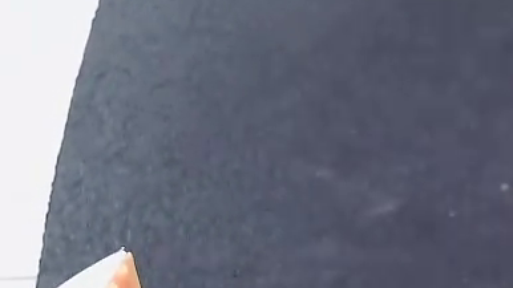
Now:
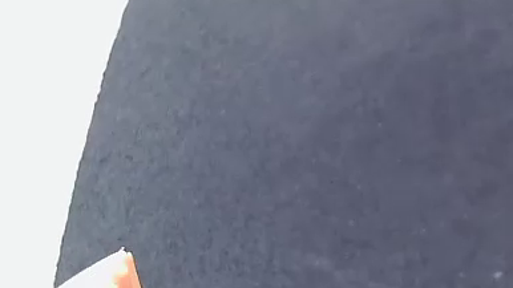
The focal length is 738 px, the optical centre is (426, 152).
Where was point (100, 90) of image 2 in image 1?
[98, 7]
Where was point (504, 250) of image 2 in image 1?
[511, 162]
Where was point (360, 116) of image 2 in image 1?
[364, 24]
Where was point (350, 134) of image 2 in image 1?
[353, 43]
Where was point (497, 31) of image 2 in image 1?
out of view
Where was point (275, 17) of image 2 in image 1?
out of view
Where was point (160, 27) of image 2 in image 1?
out of view
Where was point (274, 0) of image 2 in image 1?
out of view
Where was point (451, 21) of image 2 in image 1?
out of view
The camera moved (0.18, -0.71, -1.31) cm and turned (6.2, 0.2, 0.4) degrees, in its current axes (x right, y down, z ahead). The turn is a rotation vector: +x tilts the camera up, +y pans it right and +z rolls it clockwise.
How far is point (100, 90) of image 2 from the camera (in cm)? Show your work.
Match in image 1: (98, 7)
Lens distortion: too large to triangulate
Depth: about 54.9 cm
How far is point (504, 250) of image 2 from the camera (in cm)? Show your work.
Match in image 1: (511, 162)
Lens distortion: small
Corrected for the turn = (511, 162) rotated by (-6.2, -0.2, -0.4) degrees = (509, 242)
Disparity in y = 242 - 250 = -8 px, too small to triangulate
Depth: about 44.6 cm
